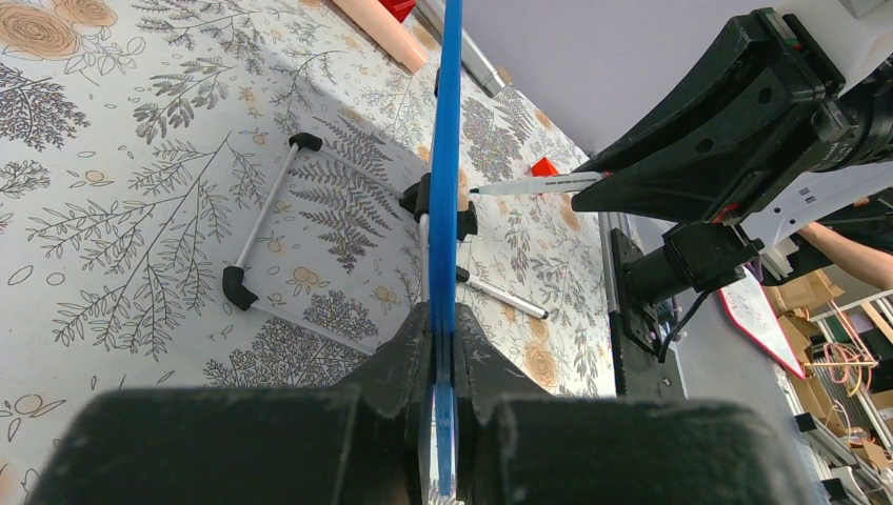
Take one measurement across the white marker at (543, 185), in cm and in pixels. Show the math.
Actual size ~ 7.4 cm
Endpoints: (476, 193), (601, 179)
Size in pixels = sqrt((601 - 476)**2 + (193 - 179)**2) = 126 px
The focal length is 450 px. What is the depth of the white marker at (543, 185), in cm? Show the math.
Distance from the camera = focal length * actual size / size in pixels = 450 * 7.4 / 126 = 26.4 cm
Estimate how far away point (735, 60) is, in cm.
21.6
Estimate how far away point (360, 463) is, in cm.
3.9
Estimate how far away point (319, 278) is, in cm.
29.3
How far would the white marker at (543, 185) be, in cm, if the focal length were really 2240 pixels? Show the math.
Distance from the camera = focal length * actual size / size in pixels = 2240 * 7.4 / 126 = 131.6 cm
